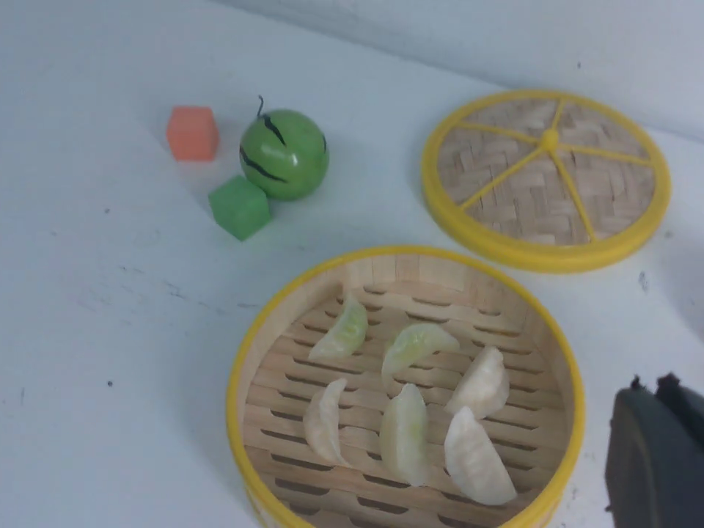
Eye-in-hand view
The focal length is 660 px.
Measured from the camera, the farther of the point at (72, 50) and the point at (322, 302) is the point at (72, 50).
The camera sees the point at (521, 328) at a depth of 18.2 inches.
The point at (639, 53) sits 24.3 inches from the camera.
